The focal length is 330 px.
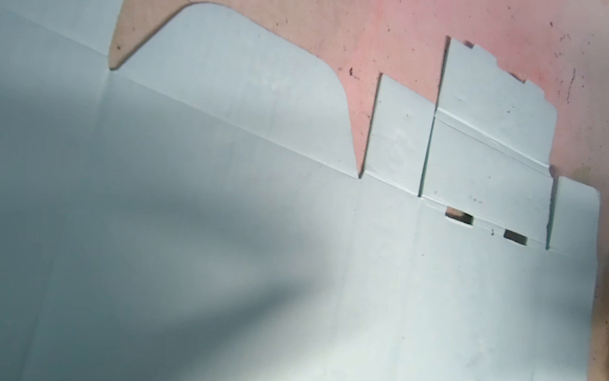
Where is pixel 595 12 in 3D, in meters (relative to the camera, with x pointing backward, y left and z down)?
(-0.298, -0.232, -0.132)

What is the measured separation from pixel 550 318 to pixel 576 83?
167 millimetres

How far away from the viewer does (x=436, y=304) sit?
0.569ft

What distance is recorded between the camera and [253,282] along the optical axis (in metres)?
0.119

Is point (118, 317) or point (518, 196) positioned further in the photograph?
point (518, 196)

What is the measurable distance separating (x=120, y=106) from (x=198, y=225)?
0.042 meters

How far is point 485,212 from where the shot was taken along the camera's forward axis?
201 mm

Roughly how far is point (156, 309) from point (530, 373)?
243 millimetres

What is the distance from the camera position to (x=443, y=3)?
190 mm

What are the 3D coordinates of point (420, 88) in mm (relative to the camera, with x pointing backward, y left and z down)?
(-176, -58, -47)

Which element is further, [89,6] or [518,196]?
[518,196]

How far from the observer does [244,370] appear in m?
0.114

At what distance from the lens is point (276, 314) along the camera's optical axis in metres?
0.123

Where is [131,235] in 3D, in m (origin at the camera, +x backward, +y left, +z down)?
(-0.098, 0.055, 0.013)

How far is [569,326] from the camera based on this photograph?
0.253 metres

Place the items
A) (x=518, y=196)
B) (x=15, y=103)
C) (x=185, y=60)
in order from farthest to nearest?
(x=518, y=196) → (x=185, y=60) → (x=15, y=103)

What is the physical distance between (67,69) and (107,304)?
0.214 ft

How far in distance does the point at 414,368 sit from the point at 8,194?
0.176 m

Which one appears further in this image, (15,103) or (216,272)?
(216,272)

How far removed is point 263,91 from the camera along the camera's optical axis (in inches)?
4.98

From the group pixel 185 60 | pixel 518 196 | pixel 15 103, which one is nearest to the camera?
pixel 15 103

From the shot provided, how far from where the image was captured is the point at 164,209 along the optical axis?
0.340 ft

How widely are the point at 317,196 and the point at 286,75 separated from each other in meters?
0.047
